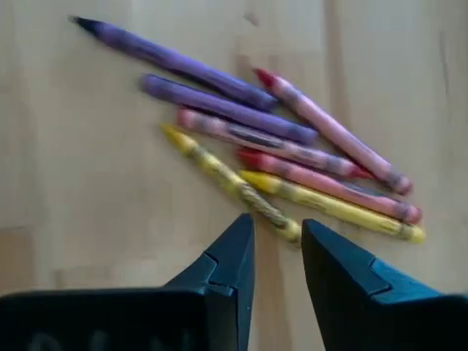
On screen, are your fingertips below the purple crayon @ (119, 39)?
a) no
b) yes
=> b
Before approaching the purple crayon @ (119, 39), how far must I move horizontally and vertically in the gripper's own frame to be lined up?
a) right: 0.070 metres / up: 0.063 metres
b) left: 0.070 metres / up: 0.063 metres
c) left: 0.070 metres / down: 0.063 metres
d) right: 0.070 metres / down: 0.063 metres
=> b
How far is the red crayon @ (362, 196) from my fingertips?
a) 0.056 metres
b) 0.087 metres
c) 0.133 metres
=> a
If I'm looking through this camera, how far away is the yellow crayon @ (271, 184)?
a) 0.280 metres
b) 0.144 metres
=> b
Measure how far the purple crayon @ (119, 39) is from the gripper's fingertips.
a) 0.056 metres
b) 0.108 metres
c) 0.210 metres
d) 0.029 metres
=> b
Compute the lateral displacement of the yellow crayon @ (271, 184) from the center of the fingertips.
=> Left: 0.004 metres.
